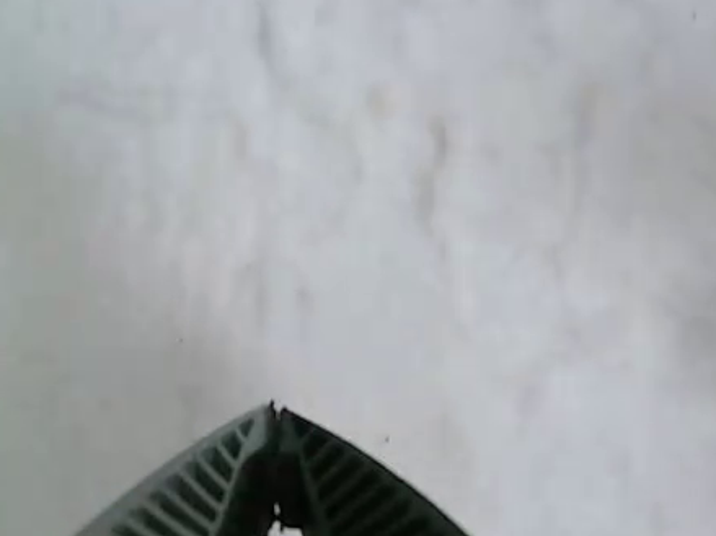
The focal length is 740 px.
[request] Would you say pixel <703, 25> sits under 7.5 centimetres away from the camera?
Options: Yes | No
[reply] No
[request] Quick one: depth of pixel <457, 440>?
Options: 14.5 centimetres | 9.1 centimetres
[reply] 14.5 centimetres
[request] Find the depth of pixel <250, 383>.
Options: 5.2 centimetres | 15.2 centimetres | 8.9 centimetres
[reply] 15.2 centimetres
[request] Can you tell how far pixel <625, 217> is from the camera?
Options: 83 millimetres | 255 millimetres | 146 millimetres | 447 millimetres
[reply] 146 millimetres
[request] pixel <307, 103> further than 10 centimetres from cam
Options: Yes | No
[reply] Yes
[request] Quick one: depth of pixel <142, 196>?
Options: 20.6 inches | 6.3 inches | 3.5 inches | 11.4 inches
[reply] 6.3 inches
